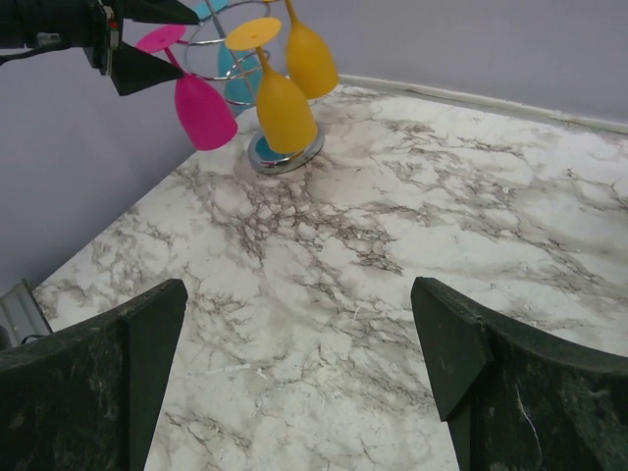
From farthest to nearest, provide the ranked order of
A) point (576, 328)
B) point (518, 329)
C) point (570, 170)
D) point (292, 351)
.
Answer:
point (570, 170) → point (292, 351) → point (576, 328) → point (518, 329)

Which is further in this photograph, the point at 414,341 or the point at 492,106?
the point at 492,106

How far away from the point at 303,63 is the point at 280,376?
469mm

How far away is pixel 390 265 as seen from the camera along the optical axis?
19.60 inches

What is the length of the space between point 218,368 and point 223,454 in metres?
0.10

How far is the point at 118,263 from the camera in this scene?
67.1cm

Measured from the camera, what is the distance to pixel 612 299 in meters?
0.39

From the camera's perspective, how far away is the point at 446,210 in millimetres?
523

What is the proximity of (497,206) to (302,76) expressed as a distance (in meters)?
0.36

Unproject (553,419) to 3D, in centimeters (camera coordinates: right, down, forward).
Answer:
(4.0, 3.1, 6.4)

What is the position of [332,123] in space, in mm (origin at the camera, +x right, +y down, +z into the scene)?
(31, -217, 735)

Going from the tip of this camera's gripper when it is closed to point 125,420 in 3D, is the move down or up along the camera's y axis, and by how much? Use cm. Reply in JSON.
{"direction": "down", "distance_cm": 2.9}

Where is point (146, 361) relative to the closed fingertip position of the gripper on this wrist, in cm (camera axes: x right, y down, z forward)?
(-4.3, 1.8, -3.7)

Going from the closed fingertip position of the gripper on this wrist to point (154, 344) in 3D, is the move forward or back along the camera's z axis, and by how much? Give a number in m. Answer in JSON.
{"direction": "back", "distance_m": 0.031}

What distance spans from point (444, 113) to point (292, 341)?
1.496ft

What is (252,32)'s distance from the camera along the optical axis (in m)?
0.49

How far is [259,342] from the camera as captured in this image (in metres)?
0.49

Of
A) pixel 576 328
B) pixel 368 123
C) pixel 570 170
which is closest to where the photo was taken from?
pixel 576 328

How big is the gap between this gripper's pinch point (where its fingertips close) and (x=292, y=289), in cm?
37.7

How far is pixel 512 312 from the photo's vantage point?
0.41 m

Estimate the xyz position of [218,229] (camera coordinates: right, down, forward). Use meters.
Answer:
(-0.163, -0.014, 0.646)

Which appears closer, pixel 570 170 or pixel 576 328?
pixel 576 328

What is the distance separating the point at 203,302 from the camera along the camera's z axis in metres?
0.56

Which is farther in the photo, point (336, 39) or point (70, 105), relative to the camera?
point (336, 39)

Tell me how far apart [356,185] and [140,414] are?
52.7cm

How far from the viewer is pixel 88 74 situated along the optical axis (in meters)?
0.67

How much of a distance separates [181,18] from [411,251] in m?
0.38
